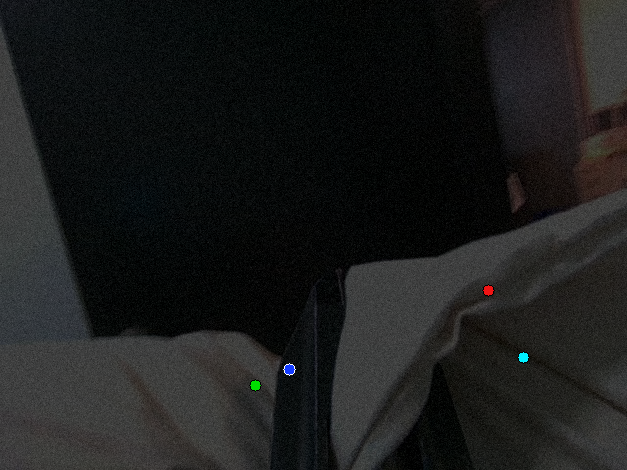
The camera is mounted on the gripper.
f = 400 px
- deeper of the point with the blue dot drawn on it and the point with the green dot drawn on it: The point with the green dot drawn on it
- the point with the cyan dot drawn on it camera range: 0.089 meters
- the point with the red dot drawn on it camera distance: 0.067 meters
